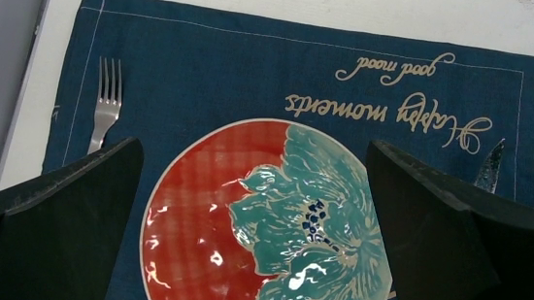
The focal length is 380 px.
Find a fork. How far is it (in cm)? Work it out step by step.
Location: (111, 84)
Opposite edges: (96, 105), (119, 108)
Apparent span = sqrt((119 - 96)^2 + (108 - 105)^2) = 23 px
Real span ≈ 2.3 cm
Depth = focal length * real span / apparent span = 380 * 2.3 / 23 = 38.0 cm
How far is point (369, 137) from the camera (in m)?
0.355
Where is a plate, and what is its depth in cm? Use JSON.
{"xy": [262, 238], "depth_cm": 33.4}
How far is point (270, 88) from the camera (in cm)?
36.5
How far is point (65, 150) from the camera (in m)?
0.358
